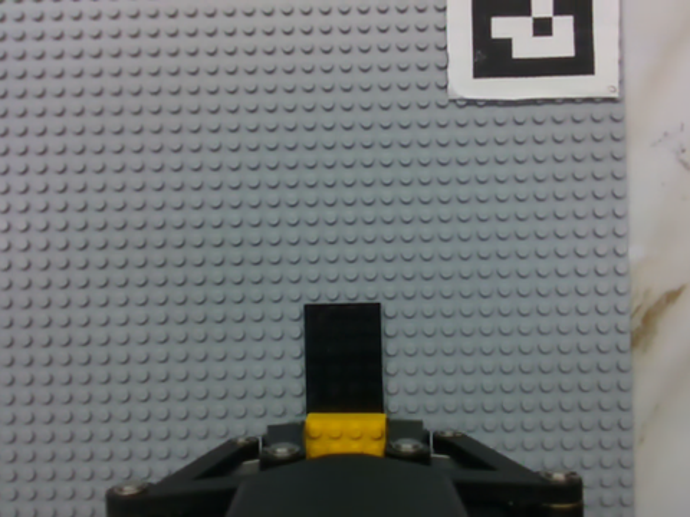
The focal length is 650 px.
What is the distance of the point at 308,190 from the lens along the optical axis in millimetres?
271

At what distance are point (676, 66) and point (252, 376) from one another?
0.220m

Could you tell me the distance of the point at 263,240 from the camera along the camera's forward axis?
271mm

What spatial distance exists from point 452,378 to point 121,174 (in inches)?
6.35

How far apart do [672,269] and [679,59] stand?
0.088 metres

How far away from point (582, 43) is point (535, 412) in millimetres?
155

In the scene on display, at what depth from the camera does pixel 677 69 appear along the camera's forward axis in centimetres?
27.0

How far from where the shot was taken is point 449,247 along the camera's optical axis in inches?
10.65

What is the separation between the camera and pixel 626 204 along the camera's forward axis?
26.9 cm

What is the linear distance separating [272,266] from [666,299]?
0.543 feet

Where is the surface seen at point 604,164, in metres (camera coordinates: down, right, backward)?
(-0.039, 0.108, -0.269)

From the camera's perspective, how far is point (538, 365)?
270mm

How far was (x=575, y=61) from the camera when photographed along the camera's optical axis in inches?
10.56

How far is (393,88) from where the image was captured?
0.270 metres

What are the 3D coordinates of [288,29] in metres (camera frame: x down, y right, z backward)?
(-0.095, -0.023, -0.269)

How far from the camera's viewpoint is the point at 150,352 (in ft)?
0.890

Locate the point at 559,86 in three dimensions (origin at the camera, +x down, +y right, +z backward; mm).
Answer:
(-71, 89, -268)

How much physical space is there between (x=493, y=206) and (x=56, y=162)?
0.596 feet
